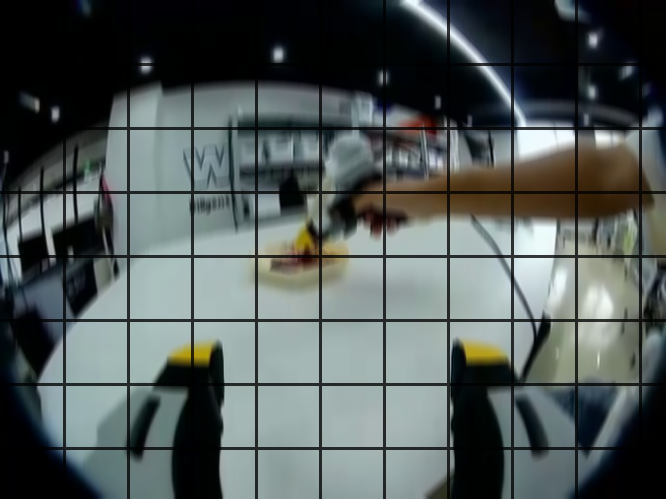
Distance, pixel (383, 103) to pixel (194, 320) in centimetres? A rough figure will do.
439 cm

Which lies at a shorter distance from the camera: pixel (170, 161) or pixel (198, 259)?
Pixel (198, 259)

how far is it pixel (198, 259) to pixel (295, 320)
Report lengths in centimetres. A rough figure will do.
50 cm

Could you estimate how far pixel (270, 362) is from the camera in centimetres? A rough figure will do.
19 cm

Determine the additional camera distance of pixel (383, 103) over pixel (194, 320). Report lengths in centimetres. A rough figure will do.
315 cm

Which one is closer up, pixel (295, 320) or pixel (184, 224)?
Pixel (295, 320)

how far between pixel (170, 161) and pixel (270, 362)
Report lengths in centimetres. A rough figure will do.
284 cm

